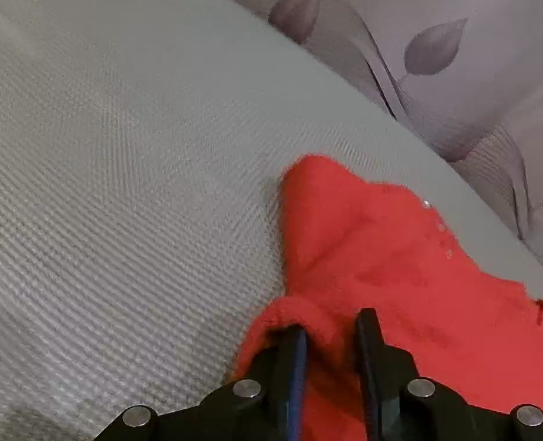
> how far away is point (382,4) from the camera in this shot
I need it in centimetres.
35.1 cm
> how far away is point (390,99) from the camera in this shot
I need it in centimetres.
42.4 cm
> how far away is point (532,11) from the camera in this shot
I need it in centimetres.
27.4 cm
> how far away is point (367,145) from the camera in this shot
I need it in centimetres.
35.5 cm
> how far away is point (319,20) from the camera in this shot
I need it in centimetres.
39.6 cm
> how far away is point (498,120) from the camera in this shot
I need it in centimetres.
35.2 cm
